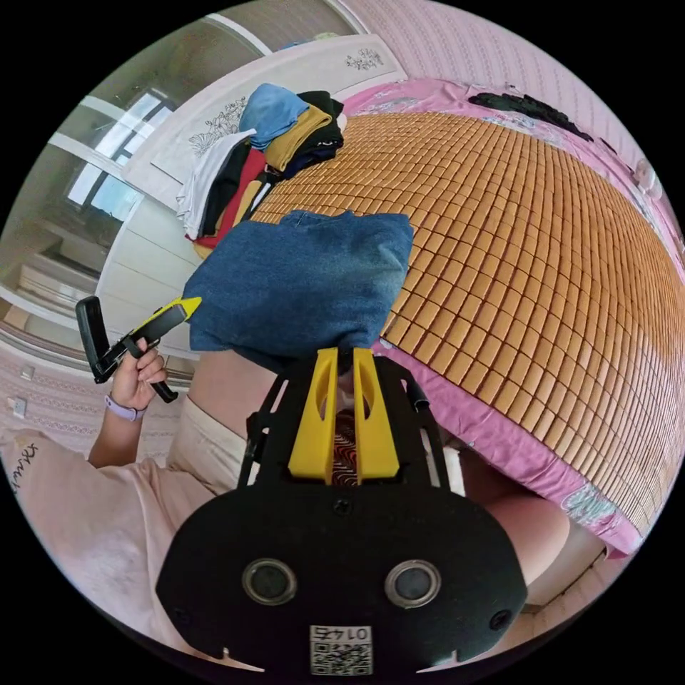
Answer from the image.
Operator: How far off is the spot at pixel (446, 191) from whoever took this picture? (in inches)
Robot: approximately 12.2 inches
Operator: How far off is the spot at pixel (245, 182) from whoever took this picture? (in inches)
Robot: approximately 18.2 inches
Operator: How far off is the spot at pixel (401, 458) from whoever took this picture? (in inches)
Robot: approximately 2.4 inches
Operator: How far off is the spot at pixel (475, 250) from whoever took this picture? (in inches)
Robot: approximately 10.7 inches
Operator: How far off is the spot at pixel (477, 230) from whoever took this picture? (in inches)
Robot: approximately 10.8 inches
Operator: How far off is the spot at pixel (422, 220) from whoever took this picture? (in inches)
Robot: approximately 12.6 inches
